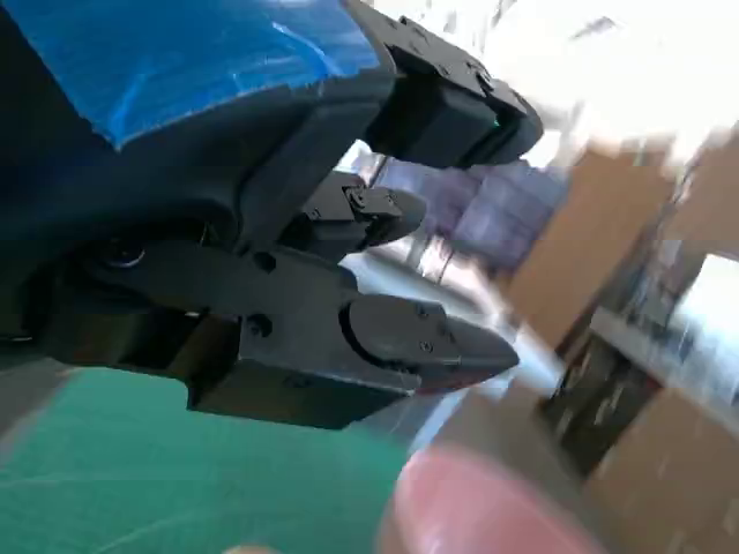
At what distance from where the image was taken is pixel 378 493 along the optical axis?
0.420m

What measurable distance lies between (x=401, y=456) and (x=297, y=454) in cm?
13.4

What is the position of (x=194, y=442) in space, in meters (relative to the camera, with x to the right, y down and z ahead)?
(-0.138, 0.130, 0.359)

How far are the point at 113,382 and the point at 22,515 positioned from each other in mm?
131

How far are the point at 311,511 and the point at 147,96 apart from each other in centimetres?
37.1

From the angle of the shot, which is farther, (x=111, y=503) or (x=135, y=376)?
(x=135, y=376)

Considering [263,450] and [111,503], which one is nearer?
[111,503]

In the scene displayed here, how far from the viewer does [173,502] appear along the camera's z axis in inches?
11.88

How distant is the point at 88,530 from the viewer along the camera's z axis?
257 millimetres

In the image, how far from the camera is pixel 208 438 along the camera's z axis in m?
0.372

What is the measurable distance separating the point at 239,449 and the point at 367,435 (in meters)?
0.163

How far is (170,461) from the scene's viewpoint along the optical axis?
331 mm

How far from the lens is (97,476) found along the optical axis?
0.289 meters

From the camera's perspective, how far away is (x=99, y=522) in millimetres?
265

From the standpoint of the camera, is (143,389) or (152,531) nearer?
(152,531)

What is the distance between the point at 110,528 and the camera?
26.5 centimetres

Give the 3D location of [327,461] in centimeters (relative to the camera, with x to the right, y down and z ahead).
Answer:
(-3.8, 17.1, 42.5)

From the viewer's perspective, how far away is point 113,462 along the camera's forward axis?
30.4 centimetres

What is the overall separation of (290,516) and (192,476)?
0.263 ft

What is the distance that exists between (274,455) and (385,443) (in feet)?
0.489

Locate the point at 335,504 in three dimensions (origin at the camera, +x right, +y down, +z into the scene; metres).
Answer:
(-0.027, 0.190, 0.380)
